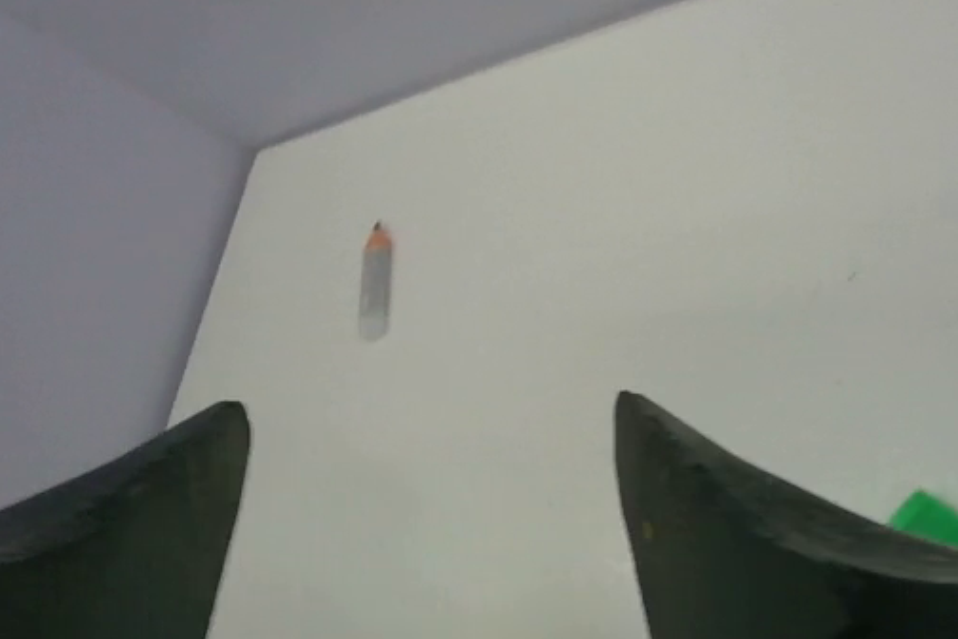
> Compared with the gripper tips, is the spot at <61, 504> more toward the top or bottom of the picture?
Bottom.
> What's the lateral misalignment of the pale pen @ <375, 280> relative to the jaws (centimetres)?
5.6 centimetres to the left.
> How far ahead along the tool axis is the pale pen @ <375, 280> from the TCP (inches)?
12.6 inches.
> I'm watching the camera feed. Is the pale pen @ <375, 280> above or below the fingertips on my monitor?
Above.
